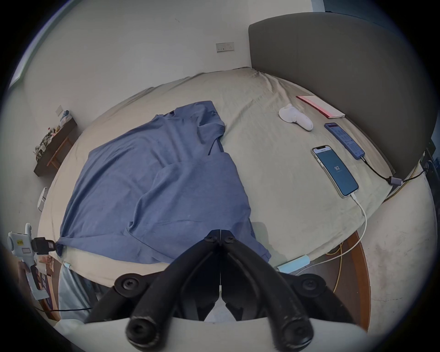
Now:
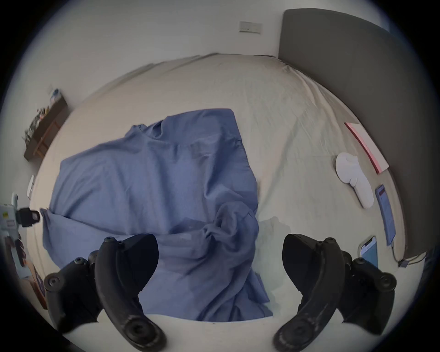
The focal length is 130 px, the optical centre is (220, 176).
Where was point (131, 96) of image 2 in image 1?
[144, 107]
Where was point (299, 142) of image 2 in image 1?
[252, 108]
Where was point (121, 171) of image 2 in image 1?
[150, 137]
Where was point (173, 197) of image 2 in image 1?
[183, 137]
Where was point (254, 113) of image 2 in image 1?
[225, 102]
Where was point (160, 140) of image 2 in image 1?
[174, 117]
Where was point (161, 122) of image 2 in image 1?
[173, 111]
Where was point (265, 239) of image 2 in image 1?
[231, 142]
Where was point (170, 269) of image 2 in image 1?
[180, 162]
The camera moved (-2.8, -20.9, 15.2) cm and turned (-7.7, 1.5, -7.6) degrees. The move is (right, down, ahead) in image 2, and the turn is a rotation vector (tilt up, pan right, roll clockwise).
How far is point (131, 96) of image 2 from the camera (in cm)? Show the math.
In image 1: (144, 107)
Lens distortion: too large to triangulate
Estimated depth ≈ 40.2 cm
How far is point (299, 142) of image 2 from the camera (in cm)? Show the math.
In image 1: (252, 108)
Lens distortion: too large to triangulate
Estimated depth ≈ 24.0 cm
